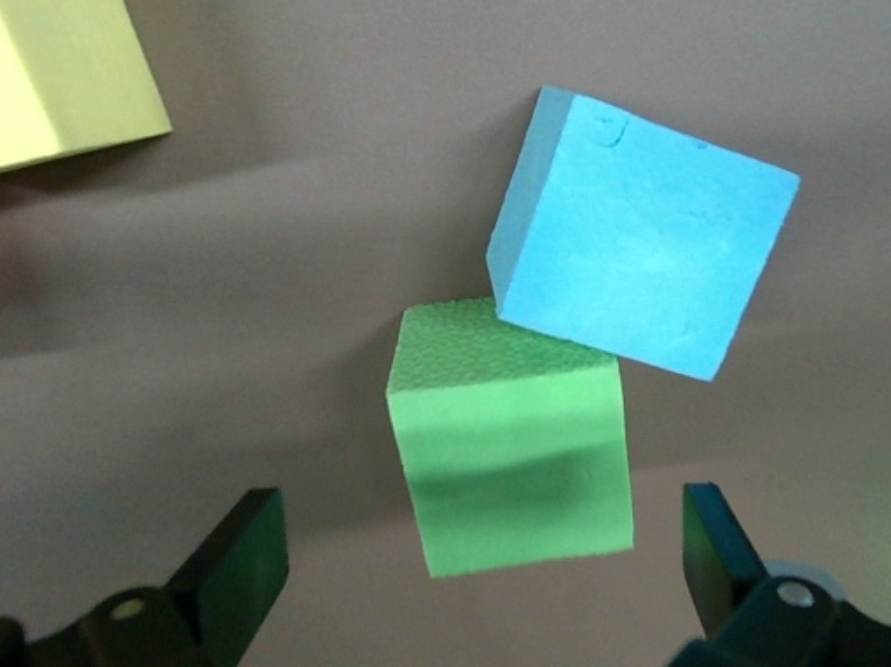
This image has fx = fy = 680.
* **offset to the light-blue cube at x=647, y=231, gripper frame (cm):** right: 4, up: 6, forward: 1
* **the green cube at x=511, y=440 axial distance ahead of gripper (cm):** 1
